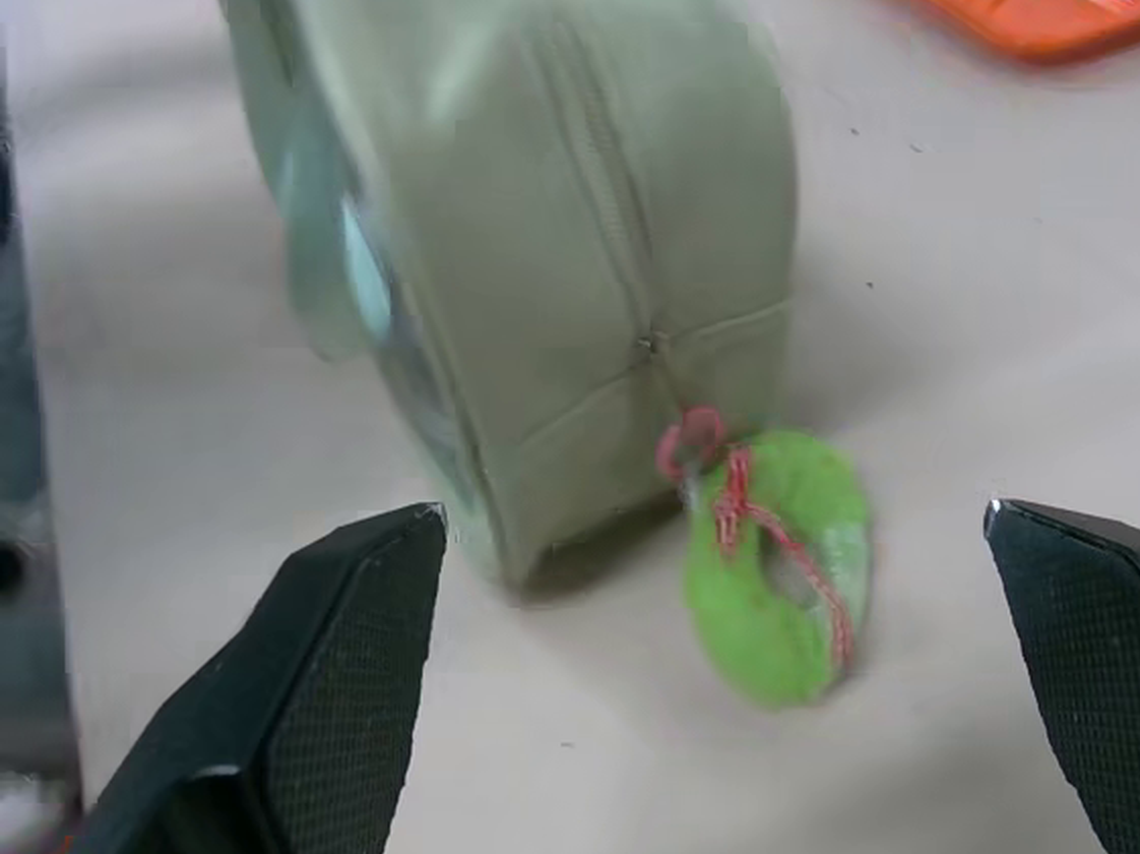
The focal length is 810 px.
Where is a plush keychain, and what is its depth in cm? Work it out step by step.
Location: (779, 507)
Edges: (686, 569), (865, 533)
Size in the image = √((865 − 686)² + (569 − 533)²) = 183 px
Physical size ≈ 5.3 cm
Depth = focal length × physical size / size in the image = 810 × 5.3 / 183 = 23.5 cm
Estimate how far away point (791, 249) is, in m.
0.21
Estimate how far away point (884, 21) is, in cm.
42.7
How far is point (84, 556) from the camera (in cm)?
26.9
